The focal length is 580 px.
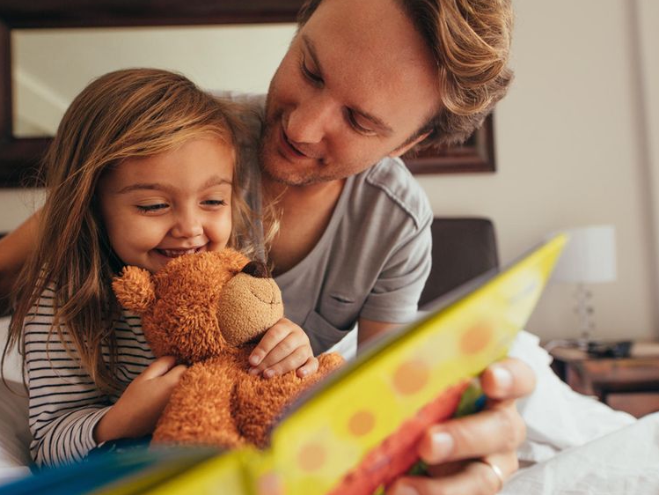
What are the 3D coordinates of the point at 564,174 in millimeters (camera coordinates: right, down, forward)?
(1077, -332, 2730)

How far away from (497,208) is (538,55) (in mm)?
727

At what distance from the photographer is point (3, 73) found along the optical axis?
7.85 feet

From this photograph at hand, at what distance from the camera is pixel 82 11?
2.42m

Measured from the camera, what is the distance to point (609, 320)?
2750 millimetres

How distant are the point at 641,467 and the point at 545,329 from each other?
172cm

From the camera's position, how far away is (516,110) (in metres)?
2.70

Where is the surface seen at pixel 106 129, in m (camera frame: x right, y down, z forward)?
(-0.31, -0.16, 0.79)

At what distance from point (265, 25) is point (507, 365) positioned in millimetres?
2328

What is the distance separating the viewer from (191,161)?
30.1 inches

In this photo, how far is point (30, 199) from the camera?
185cm

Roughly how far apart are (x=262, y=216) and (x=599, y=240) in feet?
5.96

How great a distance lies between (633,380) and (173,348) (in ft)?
6.64

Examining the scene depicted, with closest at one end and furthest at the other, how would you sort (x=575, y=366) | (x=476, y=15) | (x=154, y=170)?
(x=154, y=170)
(x=476, y=15)
(x=575, y=366)

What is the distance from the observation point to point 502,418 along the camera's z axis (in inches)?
18.9

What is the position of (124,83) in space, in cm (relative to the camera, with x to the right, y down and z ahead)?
(-30, -24, 84)

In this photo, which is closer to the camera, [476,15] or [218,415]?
[218,415]

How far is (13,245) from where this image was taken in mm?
1062

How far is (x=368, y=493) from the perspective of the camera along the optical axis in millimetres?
390

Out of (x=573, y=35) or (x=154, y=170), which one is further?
(x=573, y=35)

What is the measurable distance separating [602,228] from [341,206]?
1636 mm

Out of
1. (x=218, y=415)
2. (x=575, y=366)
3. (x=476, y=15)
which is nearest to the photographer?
(x=218, y=415)

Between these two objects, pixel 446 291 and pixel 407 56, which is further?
pixel 446 291
